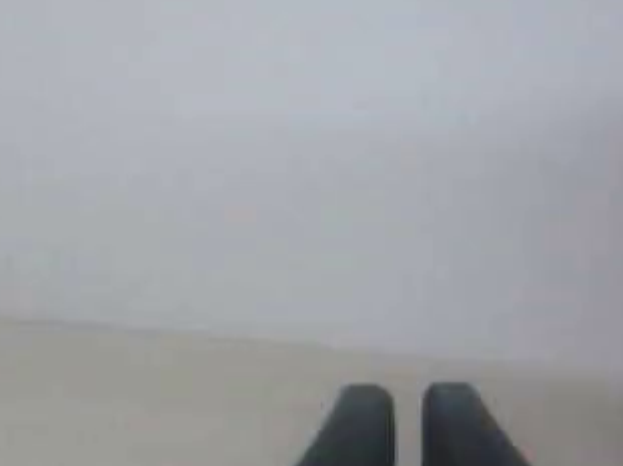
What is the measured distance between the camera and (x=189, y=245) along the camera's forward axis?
0.690m

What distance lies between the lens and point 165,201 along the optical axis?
68.0 centimetres

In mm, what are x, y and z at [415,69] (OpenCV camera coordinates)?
(66, -105, 623)

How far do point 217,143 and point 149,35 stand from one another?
80 millimetres

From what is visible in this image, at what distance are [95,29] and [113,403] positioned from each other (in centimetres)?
23.5

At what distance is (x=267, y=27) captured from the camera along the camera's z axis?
62.7cm

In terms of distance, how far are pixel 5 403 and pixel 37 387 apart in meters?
0.024

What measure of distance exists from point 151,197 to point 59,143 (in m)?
0.068

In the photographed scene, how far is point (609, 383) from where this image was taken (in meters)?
0.678

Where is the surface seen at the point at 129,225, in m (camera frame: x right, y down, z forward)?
(-0.123, -0.006, 0.690)

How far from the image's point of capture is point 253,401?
626mm

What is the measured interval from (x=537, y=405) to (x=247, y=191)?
0.241 m

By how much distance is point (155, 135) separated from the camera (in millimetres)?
664

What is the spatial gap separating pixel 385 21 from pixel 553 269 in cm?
20.4

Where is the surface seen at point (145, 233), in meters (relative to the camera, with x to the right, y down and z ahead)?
(-0.113, 0.000, 0.691)

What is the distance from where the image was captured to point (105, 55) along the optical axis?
0.649 metres

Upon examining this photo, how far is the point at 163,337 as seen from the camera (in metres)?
0.702

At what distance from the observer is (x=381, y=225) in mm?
667
